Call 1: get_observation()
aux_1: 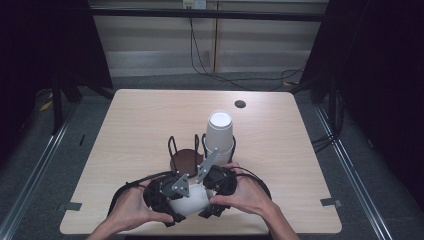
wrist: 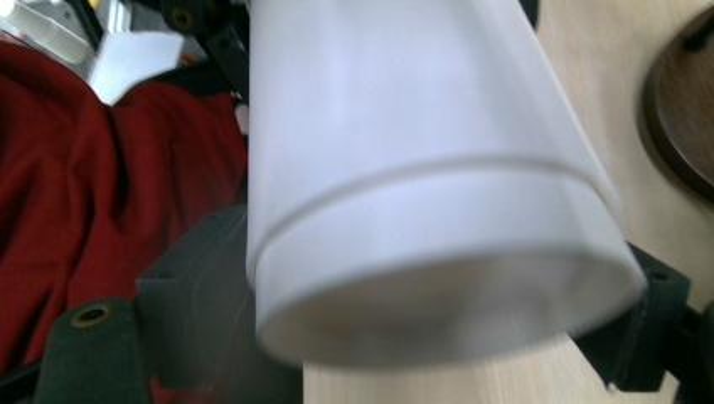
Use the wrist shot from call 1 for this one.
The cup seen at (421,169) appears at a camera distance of 5.0 cm.
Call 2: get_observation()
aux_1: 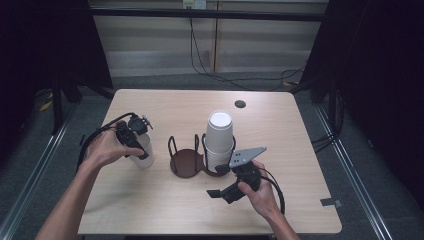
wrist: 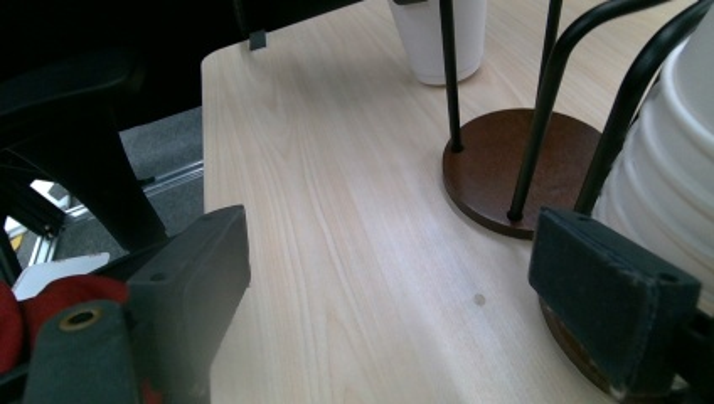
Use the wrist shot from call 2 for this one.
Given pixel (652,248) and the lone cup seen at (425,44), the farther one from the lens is the lone cup seen at (425,44).
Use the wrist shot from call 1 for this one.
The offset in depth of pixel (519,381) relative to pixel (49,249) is -6.2 cm.
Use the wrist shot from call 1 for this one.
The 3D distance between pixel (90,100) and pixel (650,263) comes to 32.4 cm.
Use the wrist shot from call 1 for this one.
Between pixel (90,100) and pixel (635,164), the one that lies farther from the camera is pixel (90,100).
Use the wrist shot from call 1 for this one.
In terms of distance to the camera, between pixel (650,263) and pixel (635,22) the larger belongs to pixel (635,22).
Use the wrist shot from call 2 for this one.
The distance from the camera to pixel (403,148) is 27.9 cm.
